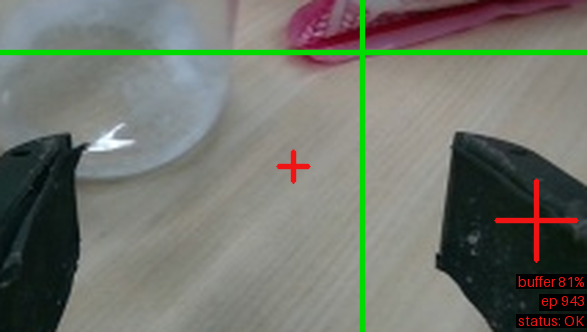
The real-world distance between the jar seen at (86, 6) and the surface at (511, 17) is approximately 17.9 cm.
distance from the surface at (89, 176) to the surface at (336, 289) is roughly 7.2 cm
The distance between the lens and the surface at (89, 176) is 15.9 cm.
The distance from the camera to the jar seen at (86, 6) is 11.4 cm.
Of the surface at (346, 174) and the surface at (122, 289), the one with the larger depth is the surface at (346, 174).
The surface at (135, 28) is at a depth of 12.3 cm.
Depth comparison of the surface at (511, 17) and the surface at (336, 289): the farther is the surface at (511, 17).
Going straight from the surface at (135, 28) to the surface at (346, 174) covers 8.0 cm.
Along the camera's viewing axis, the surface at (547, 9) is 24.7 cm out.
